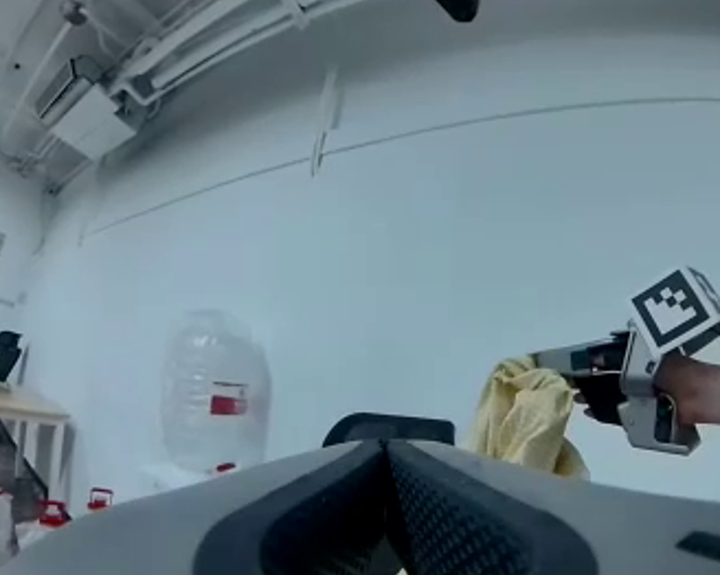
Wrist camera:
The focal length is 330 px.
**How far away does the spot at pixel 172,319 sit from the point where this was shot? Reply in plain English.**
The range from the camera to the spot at pixel 172,319 is 63.5 inches.

**How far away does the spot at pixel 315,336 sit from the point where this was shot? Reply in plain English.**
The range from the camera to the spot at pixel 315,336 is 47.0 inches.

**How far away does the spot at pixel 262,137 sit from the point where this was shot? Reply in plain English.**
The range from the camera to the spot at pixel 262,137 is 72.5 inches.

**How far away does the spot at pixel 479,165 sit from the point where this was shot? Reply in plain English.**
The range from the camera to the spot at pixel 479,165 is 45.0 inches.

**How far away does the spot at pixel 244,378 sit from the point where this was shot? Reply in plain English.**
The range from the camera to the spot at pixel 244,378 is 44.6 inches.

**How far away does the spot at pixel 637,262 sit from the point where this was shot? Reply in plain English.**
The range from the camera to the spot at pixel 637,262 is 31.5 inches.

**does the camera sit more than 30 inches from the spot at pixel 163,3
Reply YES or NO.**
YES.

